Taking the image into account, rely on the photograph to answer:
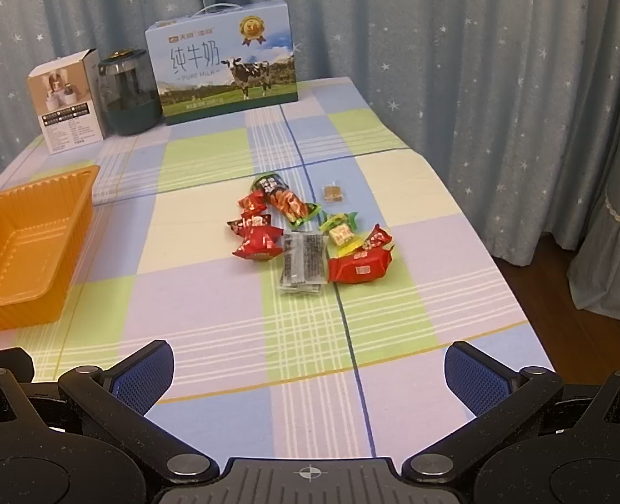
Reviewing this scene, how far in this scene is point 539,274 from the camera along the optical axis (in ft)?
4.691

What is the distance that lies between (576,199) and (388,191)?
118.1 cm

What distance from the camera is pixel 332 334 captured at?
371 mm

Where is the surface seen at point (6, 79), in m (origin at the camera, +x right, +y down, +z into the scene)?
(-0.813, -0.459, 0.824)

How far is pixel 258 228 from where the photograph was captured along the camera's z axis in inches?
17.95

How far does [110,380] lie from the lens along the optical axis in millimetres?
87

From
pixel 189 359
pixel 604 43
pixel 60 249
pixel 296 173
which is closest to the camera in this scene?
pixel 189 359

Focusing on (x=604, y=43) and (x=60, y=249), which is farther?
(x=604, y=43)

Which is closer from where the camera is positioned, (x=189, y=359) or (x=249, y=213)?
(x=189, y=359)

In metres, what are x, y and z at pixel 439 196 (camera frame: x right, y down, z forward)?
(0.168, -0.072, 0.520)

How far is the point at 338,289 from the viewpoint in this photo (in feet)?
1.354

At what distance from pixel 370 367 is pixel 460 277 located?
0.462ft

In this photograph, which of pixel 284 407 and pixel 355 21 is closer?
pixel 284 407

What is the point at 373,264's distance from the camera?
39.8 centimetres

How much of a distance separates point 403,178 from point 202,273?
298mm

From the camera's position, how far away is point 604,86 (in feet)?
3.348

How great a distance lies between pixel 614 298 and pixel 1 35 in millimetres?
2059

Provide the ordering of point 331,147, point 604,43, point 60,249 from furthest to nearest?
1. point 604,43
2. point 331,147
3. point 60,249

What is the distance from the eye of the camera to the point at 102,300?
427mm

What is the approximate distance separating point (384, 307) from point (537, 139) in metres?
1.057

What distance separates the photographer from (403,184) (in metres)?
0.550

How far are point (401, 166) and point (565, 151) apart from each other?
0.926 metres

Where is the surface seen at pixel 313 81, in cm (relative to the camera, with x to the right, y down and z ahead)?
(0.8, -39.0, 90.2)
